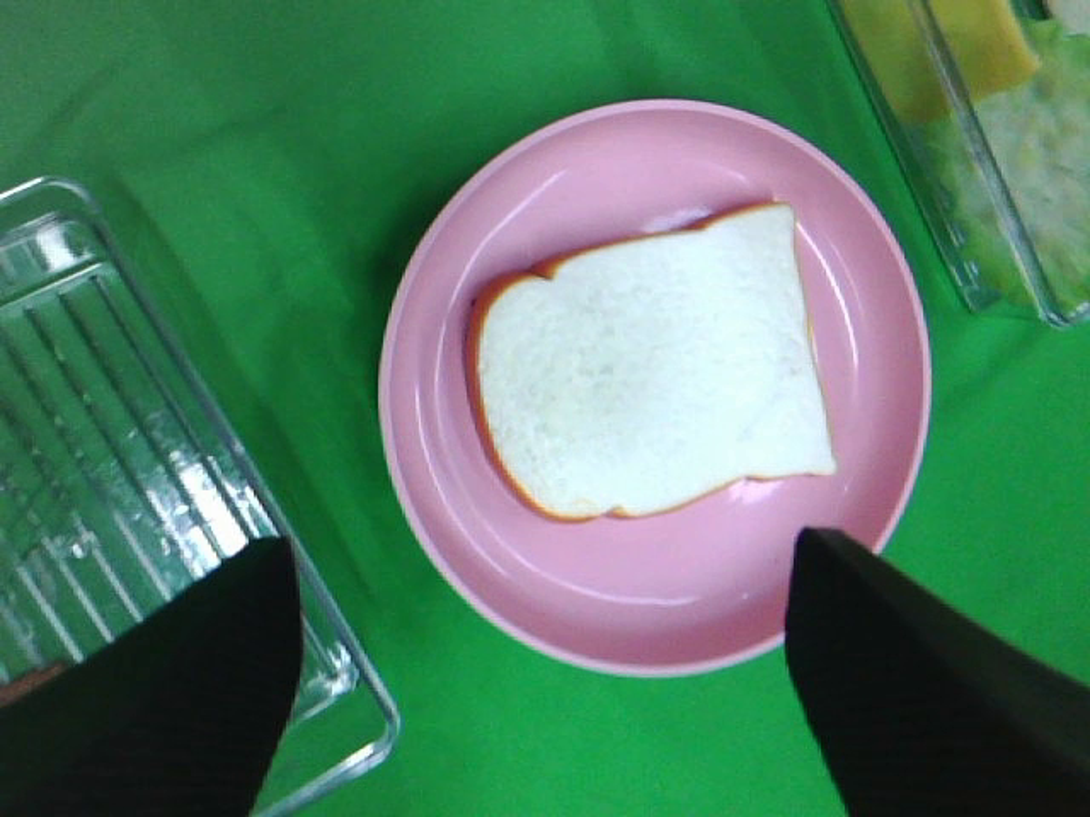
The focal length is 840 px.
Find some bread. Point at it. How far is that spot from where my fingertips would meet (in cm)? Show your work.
Where the fingertips would meet: pixel (540, 591), depth ≈ 12.1 cm
Bread: pixel (641, 366), depth ≈ 29.9 cm
Ahead = object depth - fingertip depth = 29.9 - 12.1 = 17.8 cm
Right of the fingertips ≈ 3.6 cm
Down from the fingertips ≈ -3.3 cm
Total distance = √(ahead² + right² + down²) = √(17.8² + 3.6² + (-3.3)²) = 18.5 cm
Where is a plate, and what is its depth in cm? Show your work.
Pixel: (668, 594)
Opposite edges: (447, 577), (861, 190)
Apparent size = √((861 - 447)² + (577 - 190)²) = 567 px
Actual size ≈ 20.6 cm
Depth = focal length · actual size / apparent size = 840 · 20.6 / 567 = 30.5 cm
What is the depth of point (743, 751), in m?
0.345
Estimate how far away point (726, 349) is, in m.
0.308
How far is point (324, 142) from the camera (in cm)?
29.6
